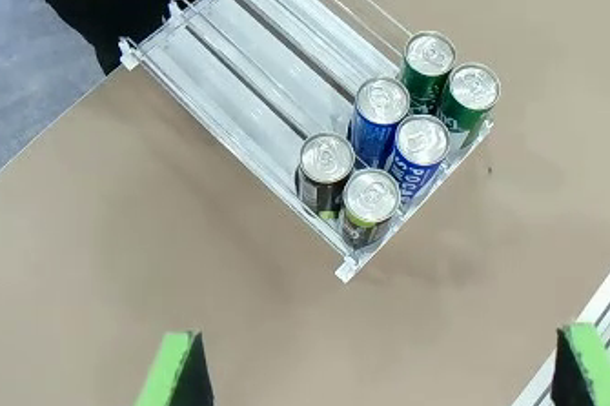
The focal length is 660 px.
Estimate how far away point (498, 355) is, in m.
0.669
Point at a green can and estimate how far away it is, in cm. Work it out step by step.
Location: (430, 53)
Opposite edges: (403, 65), (445, 79)
Size in the image = √((445 - 403)² + (79 - 65)²) = 44 px
Real size ≈ 4.3 cm
Distance from the camera = focal length × real size / size in the image = 660 × 4.3 / 44 = 64.5 cm
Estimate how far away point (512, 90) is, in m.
0.800
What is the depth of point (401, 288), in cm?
68.7
